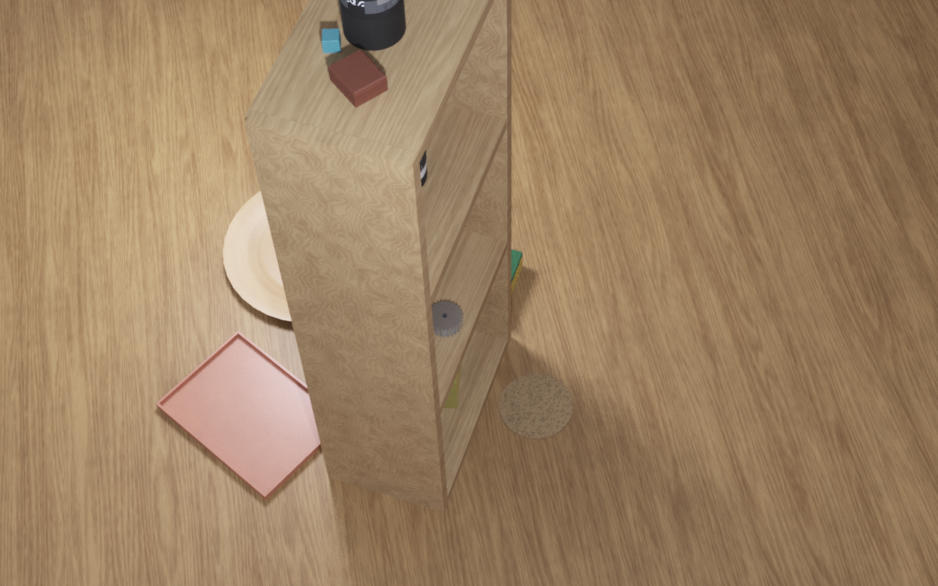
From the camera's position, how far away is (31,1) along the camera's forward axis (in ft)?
7.848

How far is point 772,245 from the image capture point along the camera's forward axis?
6.812ft

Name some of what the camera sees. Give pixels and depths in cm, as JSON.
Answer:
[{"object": "gear", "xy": [446, 319], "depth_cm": 170.5}]

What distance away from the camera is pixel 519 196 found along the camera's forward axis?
7.013 feet

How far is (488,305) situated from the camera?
75.74 inches

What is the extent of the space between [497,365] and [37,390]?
2.086ft

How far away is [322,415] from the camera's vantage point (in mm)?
1737

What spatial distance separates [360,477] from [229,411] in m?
0.221

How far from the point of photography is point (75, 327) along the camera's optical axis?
6.648 feet

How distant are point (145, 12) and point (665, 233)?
950 millimetres

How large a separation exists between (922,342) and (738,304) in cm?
25.6

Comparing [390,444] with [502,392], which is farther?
[502,392]

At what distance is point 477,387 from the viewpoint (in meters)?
1.939

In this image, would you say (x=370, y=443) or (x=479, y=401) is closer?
(x=370, y=443)

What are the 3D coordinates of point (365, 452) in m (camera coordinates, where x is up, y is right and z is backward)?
(-0.199, -0.130, -1.783)

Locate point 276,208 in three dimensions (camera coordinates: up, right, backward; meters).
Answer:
(0.082, -0.187, -1.390)

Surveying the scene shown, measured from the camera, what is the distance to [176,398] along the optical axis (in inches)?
76.95

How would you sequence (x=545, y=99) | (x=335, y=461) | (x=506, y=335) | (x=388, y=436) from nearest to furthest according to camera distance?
(x=388, y=436), (x=335, y=461), (x=506, y=335), (x=545, y=99)
